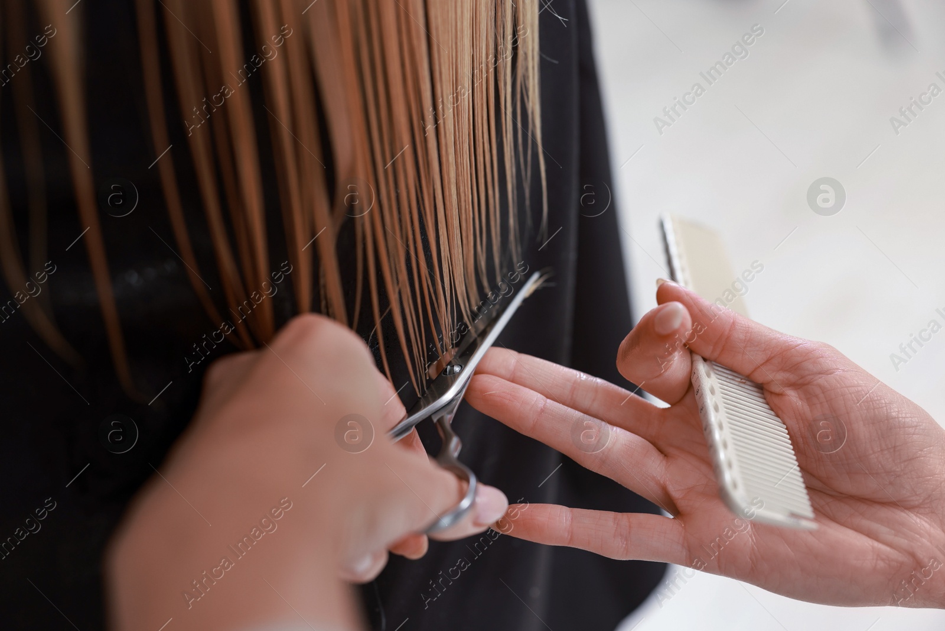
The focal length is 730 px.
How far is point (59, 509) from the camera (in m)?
0.251
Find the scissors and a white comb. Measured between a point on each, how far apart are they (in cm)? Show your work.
Scissors: pixel (453, 397), depth ≈ 35.5 cm
White comb: pixel (735, 400), depth ≈ 38.8 cm
Difference across the image ≈ 15.0 cm
Depth difference = 38.8 - 35.5 = 3.3 cm
Distance = √(difference across the image² + depth difference²) = √(15.0² + 3.3²) = 15.4 cm
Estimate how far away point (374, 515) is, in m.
0.287
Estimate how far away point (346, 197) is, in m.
0.272
